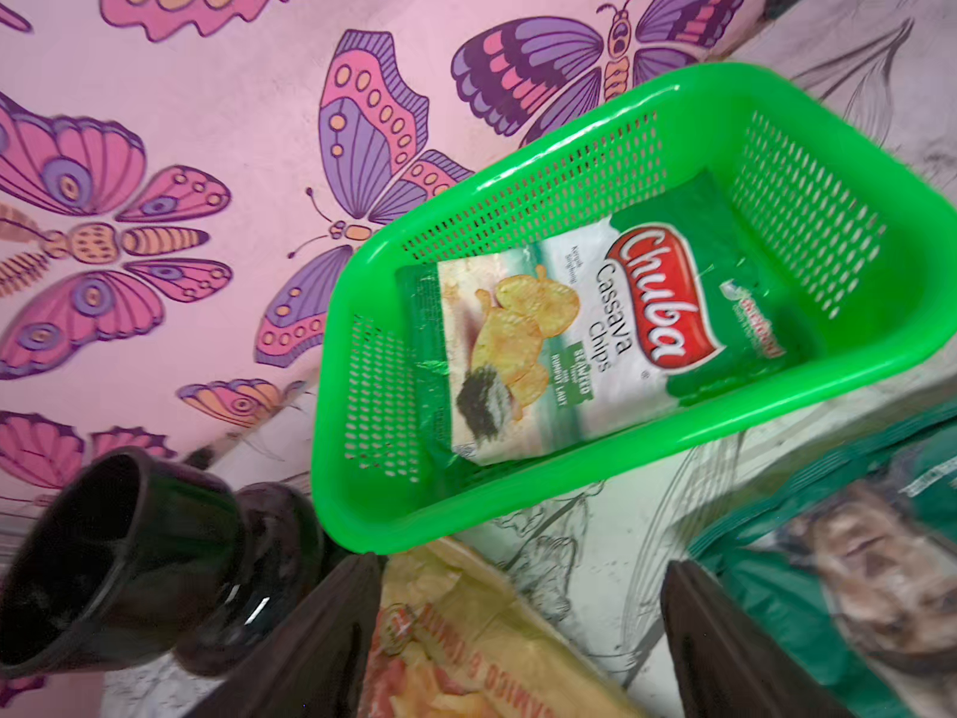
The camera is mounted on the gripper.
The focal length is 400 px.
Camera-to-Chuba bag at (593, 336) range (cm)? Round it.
Roughly 30 cm.
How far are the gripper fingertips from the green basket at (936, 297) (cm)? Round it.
Roughly 20 cm.
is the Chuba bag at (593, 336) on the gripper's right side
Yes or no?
Yes.
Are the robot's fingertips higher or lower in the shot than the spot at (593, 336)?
Lower.
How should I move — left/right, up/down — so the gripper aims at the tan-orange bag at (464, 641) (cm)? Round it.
4 cm left, 18 cm down.
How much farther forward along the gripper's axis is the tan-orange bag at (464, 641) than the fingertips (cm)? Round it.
Roughly 9 cm.
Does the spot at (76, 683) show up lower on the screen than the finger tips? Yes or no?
Yes.
